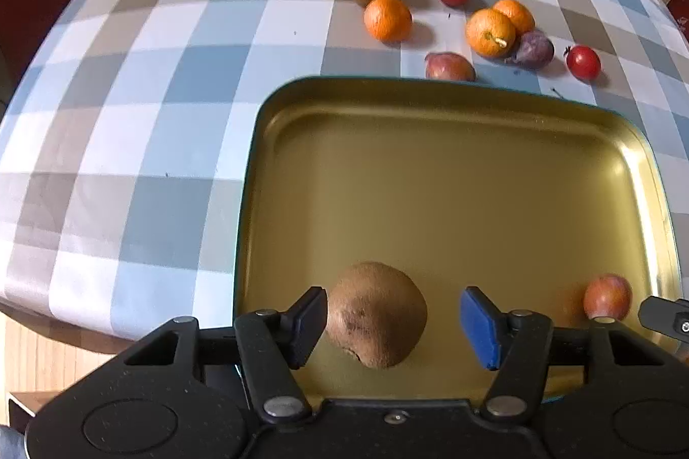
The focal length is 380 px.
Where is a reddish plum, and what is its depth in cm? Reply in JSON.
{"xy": [450, 67], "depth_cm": 26.2}
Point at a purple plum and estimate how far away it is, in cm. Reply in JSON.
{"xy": [533, 49], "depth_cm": 29.2}
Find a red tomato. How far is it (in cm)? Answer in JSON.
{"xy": [582, 61], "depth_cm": 30.3}
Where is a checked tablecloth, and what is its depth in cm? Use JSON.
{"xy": [140, 89], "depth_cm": 25.0}
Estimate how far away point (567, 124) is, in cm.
28.6
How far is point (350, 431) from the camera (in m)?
0.055
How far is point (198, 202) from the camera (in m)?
0.226
